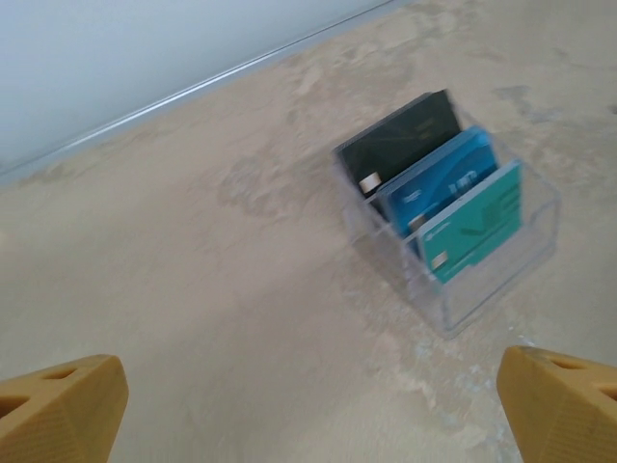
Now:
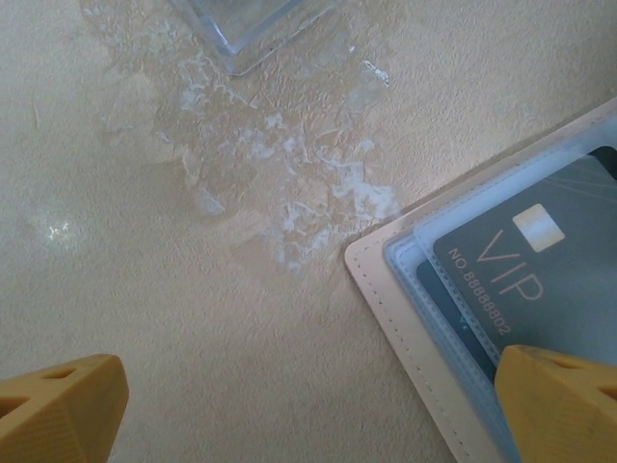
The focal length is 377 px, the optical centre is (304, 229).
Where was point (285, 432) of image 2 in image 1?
out of view
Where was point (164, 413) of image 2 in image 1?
out of view
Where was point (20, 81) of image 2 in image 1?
[308, 332]
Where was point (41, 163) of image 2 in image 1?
[329, 386]
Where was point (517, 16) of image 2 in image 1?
[598, 316]
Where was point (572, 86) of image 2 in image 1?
out of view
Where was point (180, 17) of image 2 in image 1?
[405, 301]
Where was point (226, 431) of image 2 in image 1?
out of view
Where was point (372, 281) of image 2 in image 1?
out of view
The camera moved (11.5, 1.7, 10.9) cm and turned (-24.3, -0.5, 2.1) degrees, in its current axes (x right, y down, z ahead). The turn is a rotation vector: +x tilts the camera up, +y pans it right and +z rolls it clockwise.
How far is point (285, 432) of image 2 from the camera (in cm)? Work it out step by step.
Match in image 1: out of view, so can't triangulate
Depth by eye ≈ 11.0 cm
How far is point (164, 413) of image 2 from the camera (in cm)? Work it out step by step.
Match in image 1: out of view, so can't triangulate
Depth by eye ≈ 11.6 cm
